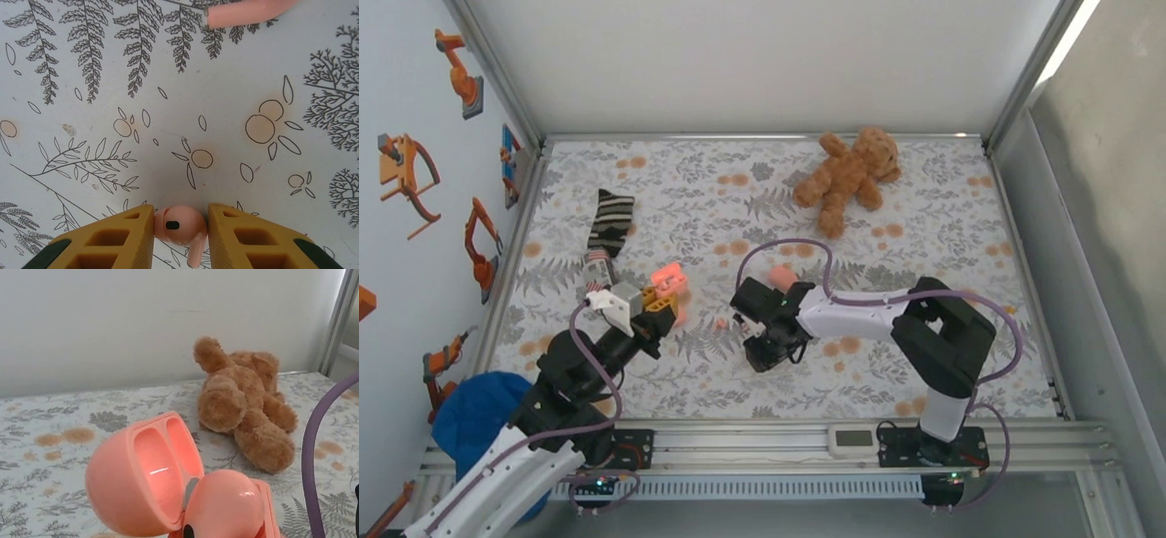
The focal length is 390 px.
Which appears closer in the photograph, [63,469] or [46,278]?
[63,469]

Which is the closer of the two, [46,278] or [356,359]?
[46,278]

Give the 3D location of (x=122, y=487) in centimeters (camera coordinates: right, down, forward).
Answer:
(-1.0, 1.5, 6.9)

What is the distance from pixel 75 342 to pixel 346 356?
0.664 metres

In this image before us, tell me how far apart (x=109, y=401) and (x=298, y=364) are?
0.547m

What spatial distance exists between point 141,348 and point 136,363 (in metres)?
0.031

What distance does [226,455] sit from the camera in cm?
55.2

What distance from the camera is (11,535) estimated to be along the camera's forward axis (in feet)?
1.247

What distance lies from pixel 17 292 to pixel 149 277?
0.703 ft

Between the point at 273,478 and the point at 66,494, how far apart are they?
263 mm

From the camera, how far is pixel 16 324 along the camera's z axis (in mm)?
640

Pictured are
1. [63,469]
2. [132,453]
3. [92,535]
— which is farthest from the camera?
[63,469]

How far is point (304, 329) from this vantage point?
947 millimetres

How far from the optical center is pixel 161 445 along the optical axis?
0.087 m

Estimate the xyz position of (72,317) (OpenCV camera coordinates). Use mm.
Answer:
(-175, -141, 677)

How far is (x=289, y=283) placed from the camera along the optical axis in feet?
2.826

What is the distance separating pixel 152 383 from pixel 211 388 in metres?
0.320

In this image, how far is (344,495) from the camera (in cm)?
50.0

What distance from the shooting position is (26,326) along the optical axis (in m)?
0.649

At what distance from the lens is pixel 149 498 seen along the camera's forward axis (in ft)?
0.223

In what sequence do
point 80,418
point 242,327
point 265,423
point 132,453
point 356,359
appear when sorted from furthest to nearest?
point 356,359 > point 242,327 > point 80,418 > point 265,423 > point 132,453

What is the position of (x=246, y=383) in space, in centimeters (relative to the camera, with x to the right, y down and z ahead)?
(10.3, -3.0, 60.4)

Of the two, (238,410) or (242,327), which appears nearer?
(238,410)
